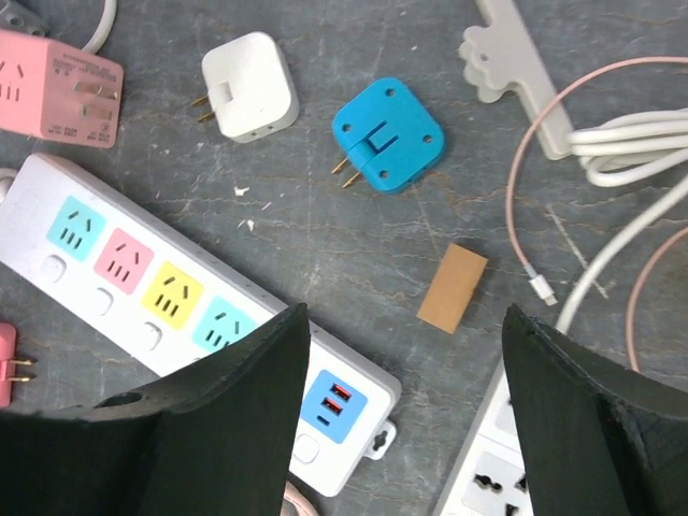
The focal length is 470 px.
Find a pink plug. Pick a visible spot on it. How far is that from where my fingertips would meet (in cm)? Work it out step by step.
Where the fingertips would meet: at (405, 312), depth ≈ 15.0 cm
Pink plug: at (41, 86), depth ≈ 27.8 cm
Ahead = object depth − fingertip depth = 27.8 − 15.0 = 12.8 cm
Right of the fingertips ≈ -22.1 cm
Down from the fingertips ≈ -12.1 cm
Distance = √(ahead² + right² + down²) = √(12.8² + (-22.1)² + (-12.1)²) = 28.3 cm
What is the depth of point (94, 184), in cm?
31.6
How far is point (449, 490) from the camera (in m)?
0.271
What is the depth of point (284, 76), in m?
0.307
